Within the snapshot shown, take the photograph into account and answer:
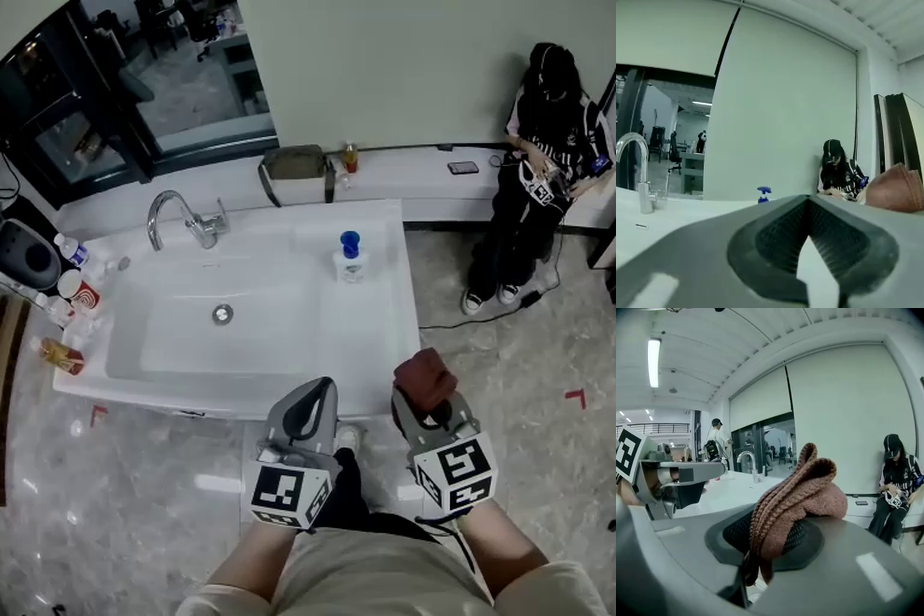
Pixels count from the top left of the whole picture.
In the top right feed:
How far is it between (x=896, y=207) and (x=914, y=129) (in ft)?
5.43

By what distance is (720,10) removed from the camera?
102.9 centimetres

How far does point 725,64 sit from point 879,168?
79.42 inches

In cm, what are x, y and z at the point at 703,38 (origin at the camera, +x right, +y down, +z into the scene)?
(-70.3, -104.0, 104.4)

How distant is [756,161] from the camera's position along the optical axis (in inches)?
51.09

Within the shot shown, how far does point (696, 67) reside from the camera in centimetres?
107.6

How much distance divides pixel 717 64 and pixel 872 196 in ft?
4.70

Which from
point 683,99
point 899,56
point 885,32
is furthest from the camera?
point 683,99

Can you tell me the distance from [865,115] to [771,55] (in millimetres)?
1360

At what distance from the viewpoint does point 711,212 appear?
53.5 cm

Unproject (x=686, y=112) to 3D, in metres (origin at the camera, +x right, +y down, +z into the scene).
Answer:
(-2.728, -1.208, 4.266)

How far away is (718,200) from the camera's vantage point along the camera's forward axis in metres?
1.22

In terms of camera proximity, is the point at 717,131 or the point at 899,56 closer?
the point at 717,131

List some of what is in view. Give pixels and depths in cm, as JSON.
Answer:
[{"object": "cloth", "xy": [901, 189], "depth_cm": 12.4}]

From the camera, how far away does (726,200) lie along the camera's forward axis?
1.25 metres

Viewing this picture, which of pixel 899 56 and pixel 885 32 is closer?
pixel 885 32

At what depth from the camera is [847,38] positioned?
4.209 ft

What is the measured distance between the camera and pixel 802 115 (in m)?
1.38
